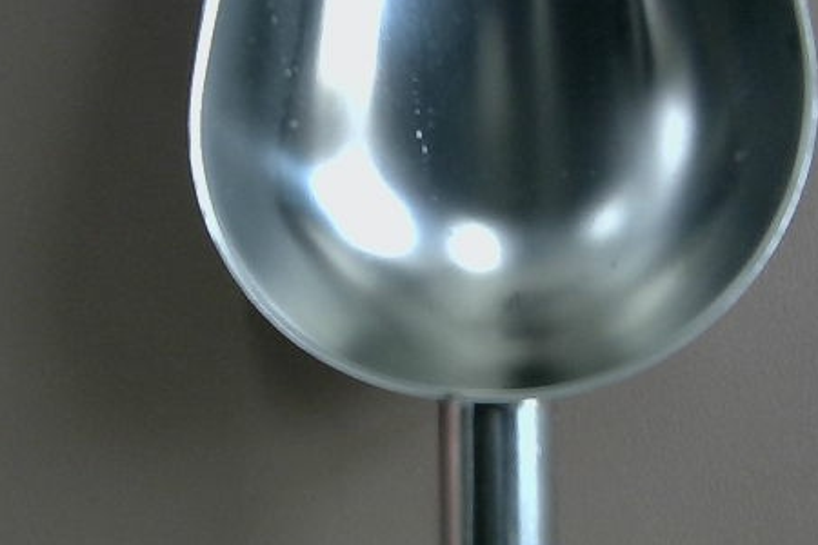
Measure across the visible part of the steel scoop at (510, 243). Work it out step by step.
True span ≈ 8.3 cm
Endpoints: (215, 243), (777, 243)
Apparent span = 777 - 215 = 562 px
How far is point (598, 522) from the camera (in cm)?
17.3
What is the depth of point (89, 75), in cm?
18.5
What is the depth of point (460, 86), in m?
0.14
